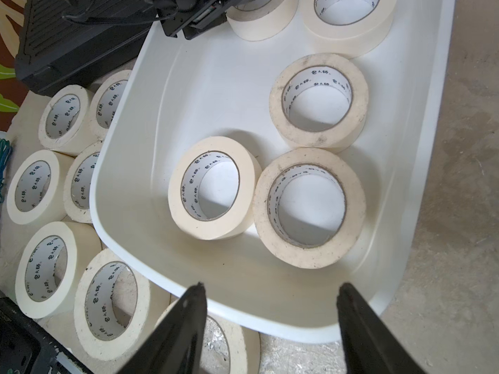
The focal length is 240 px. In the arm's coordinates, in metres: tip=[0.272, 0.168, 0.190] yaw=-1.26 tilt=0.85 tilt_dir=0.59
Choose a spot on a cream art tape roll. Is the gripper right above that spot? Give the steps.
Cream art tape roll: pixel (320, 69)
Where the gripper would land: (317, 271)
Offset right in the image ≈ 0.019 m
Offset up in the image ≈ 0.212 m
Image right, in the arm's axes = (cos(yaw), sin(yaw)) = (cos(-1.26), sin(-1.26)) = (0.306, -0.952)
Image up, in the arm's axes = (-sin(yaw), cos(yaw)) = (0.952, 0.306)
Move = offset right × image right + offset up × image up = 0.019 × (0.306, -0.952) + 0.212 × (0.952, 0.306) = (0.208, 0.047) m
New position = tip + move = (0.272, 0.168) + (0.208, 0.047) = (0.480, 0.215) m
Distance to move = √(0.208² + 0.047²) = 0.213 m
Lined up (within 0.02 m)? 0.213 ≥ 0.02, so no
